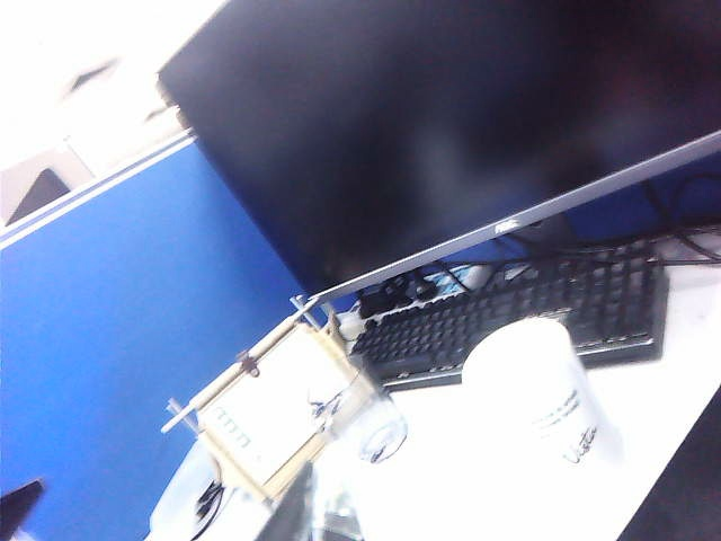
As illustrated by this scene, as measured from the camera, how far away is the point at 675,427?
0.397m

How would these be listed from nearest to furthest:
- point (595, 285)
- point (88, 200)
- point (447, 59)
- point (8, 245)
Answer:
1. point (447, 59)
2. point (595, 285)
3. point (8, 245)
4. point (88, 200)

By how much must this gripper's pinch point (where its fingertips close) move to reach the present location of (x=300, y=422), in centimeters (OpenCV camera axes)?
(-7.6, 15.7, 55.5)

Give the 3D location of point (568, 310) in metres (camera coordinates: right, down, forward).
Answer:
(0.210, 0.043, 0.535)

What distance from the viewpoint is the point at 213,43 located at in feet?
1.891

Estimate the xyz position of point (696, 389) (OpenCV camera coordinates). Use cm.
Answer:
(26.6, 9.7, 41.5)

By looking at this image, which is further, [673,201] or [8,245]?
[8,245]

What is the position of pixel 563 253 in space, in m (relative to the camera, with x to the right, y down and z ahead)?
(0.242, -0.019, 0.632)

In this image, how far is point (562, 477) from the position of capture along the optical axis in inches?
14.94

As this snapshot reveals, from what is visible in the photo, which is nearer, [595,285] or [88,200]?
[595,285]

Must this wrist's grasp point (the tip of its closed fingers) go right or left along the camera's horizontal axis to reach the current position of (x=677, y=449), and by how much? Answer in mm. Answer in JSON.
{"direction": "right", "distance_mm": 238}

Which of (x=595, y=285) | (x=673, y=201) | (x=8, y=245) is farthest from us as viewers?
(x=8, y=245)

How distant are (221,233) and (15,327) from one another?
350 millimetres

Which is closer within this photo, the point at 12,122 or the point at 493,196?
the point at 493,196

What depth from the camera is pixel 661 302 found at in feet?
1.619

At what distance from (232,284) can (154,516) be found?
384 mm

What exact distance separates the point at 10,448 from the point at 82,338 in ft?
0.532

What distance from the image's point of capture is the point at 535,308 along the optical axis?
57.1cm

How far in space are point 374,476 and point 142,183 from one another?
605mm

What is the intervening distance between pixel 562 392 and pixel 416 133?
0.310 meters

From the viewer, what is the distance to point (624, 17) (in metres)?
0.423

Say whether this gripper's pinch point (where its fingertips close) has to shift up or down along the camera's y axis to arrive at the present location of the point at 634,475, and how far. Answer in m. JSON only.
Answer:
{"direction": "down", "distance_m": 0.116}

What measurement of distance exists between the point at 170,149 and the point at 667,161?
76.6cm

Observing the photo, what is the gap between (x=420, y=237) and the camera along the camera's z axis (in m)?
0.612

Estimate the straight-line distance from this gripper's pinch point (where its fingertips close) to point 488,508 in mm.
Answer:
394

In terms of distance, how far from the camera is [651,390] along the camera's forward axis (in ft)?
1.446

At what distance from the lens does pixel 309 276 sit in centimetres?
72.0
